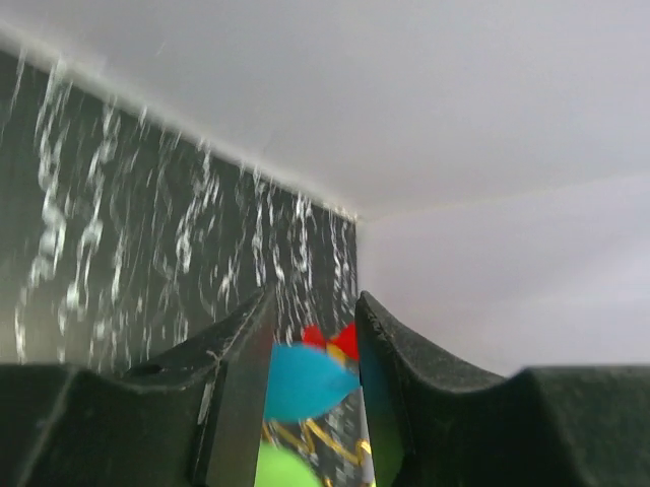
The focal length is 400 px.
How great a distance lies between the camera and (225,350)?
3.39 inches

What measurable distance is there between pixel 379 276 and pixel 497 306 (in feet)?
0.942

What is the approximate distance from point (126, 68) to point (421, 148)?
48.1cm

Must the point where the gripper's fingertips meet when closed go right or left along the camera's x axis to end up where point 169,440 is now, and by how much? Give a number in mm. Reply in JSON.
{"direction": "left", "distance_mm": 19}

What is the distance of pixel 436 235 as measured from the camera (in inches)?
38.20

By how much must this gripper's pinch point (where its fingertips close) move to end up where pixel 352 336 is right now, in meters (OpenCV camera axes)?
(0.065, 0.142, 0.563)

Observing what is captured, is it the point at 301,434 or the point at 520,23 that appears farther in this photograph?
the point at 301,434

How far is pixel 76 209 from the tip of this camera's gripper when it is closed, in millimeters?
394

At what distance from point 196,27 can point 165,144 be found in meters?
0.176

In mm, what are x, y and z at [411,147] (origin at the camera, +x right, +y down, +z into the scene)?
(167, -175, 705)

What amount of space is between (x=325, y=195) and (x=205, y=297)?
0.408 m

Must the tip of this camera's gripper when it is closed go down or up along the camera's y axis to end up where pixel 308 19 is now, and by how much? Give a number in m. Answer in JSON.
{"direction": "up", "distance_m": 0.265}

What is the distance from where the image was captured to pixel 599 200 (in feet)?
2.665

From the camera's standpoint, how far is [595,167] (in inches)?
30.62

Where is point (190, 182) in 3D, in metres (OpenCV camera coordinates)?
(-0.186, -0.094, 0.582)

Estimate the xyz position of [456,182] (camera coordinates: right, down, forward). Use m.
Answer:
(0.297, -0.138, 0.851)

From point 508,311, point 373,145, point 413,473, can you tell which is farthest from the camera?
point 508,311

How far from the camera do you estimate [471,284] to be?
897mm

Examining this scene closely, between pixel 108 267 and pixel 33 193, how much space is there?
108 millimetres

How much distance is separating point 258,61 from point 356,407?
2.444ft

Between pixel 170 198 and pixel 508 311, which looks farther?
pixel 508 311

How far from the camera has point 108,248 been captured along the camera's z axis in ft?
1.509

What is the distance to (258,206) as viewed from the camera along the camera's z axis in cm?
70.9

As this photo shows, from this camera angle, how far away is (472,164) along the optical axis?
77.3 cm

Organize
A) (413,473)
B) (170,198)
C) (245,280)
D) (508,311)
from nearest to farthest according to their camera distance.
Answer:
(413,473) → (170,198) → (245,280) → (508,311)

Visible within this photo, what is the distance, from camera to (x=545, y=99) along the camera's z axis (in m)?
0.579

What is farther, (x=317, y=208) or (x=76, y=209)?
(x=317, y=208)
